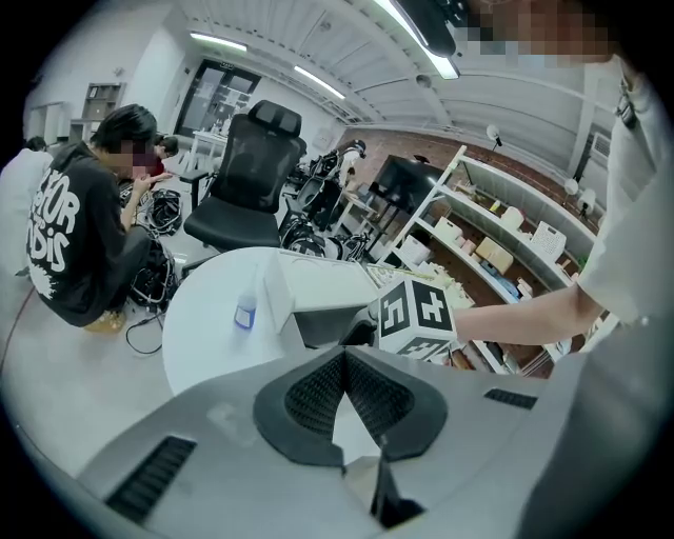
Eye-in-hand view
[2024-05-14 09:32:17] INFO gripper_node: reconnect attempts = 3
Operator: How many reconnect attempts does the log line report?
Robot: 3 attempts
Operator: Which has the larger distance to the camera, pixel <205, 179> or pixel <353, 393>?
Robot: pixel <205, 179>
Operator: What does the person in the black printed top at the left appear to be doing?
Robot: Crouching near a pile of black cables or equipment
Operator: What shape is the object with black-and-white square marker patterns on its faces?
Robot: A cube
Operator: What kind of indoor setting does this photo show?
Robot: A workshop or lab-like room
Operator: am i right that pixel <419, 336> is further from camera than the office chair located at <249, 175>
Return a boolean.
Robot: false
